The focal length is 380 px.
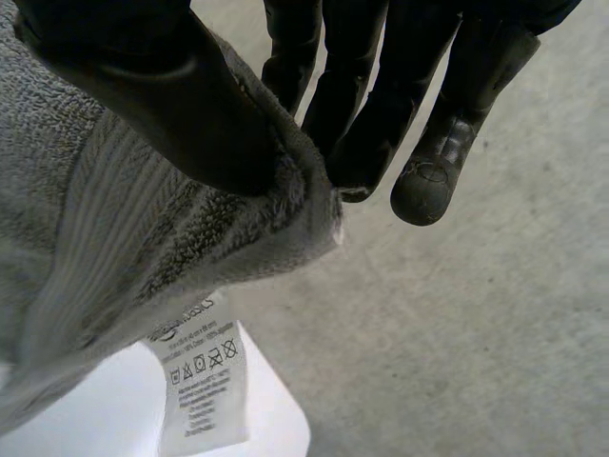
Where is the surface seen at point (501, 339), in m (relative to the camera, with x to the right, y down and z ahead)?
(0.377, 0.214, 0.699)

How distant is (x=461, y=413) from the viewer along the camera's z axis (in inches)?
28.72

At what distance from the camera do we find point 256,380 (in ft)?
2.370

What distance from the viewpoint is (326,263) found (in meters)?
0.749

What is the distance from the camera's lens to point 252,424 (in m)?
0.638

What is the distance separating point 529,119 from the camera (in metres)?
0.649

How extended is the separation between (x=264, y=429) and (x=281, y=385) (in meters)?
0.136

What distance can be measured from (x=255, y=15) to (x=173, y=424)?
71.7cm

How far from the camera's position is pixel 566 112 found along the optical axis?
2.091ft

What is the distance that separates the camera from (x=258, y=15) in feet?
2.365

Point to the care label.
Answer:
[201, 382]

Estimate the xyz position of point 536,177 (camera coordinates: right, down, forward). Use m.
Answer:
(0.416, -0.085, 0.658)

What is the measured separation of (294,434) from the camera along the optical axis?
719mm

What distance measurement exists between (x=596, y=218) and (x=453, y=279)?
0.260 m

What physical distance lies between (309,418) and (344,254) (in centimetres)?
36.4
